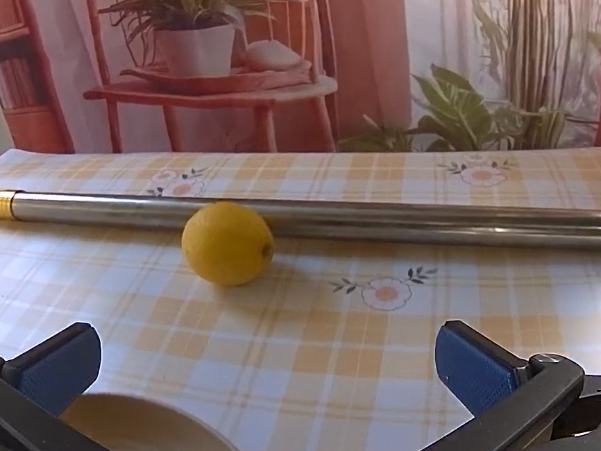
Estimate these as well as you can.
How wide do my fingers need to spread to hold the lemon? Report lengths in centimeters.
Close to 6.1 cm.
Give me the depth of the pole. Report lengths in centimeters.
It's 33.9 cm away.
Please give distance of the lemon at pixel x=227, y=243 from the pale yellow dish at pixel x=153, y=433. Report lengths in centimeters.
~12.9 cm
